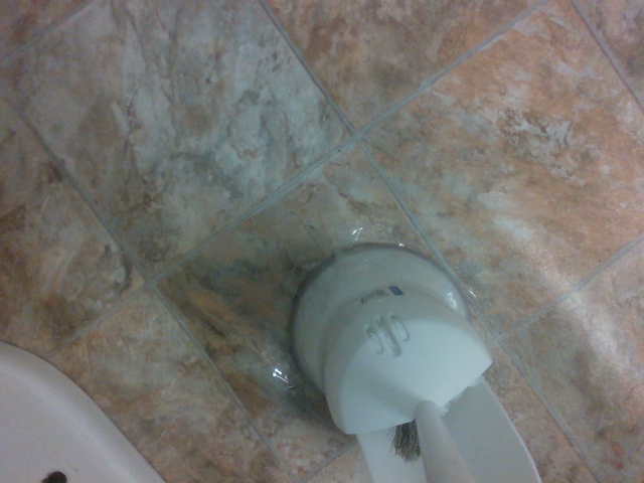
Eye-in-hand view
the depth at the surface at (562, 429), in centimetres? Approximately 49.2 cm
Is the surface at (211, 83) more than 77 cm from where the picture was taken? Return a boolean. False
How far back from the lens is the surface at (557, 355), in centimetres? Approximately 48.7 cm
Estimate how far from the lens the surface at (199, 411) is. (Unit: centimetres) Approximately 48.2 cm
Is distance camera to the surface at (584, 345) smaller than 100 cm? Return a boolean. True
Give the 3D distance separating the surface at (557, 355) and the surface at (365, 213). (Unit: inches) Approximately 7.5 in
